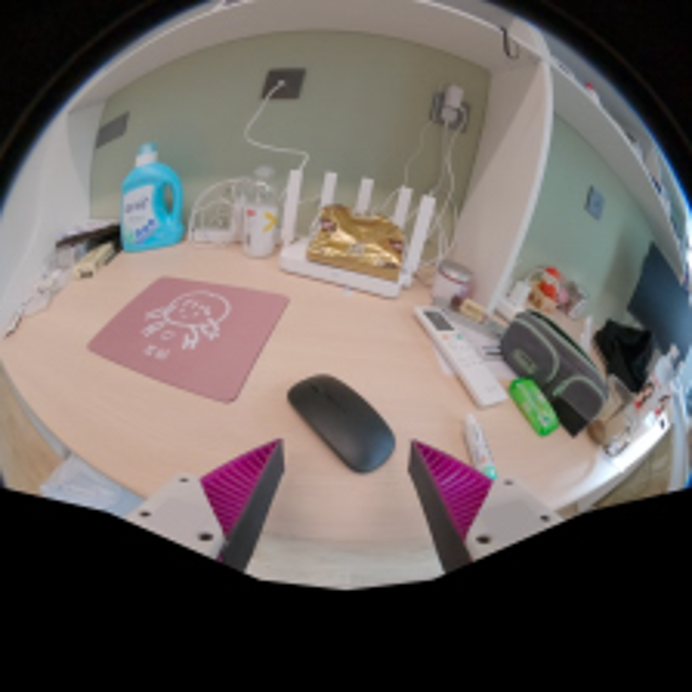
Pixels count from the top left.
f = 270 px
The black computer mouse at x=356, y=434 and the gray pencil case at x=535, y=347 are 27.6 centimetres apart.
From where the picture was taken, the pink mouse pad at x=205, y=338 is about 30.2 centimetres away.
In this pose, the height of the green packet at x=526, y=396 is 2.2 centimetres.
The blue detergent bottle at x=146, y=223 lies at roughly 44.8 centimetres from the camera.
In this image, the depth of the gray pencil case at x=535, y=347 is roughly 30.5 centimetres.
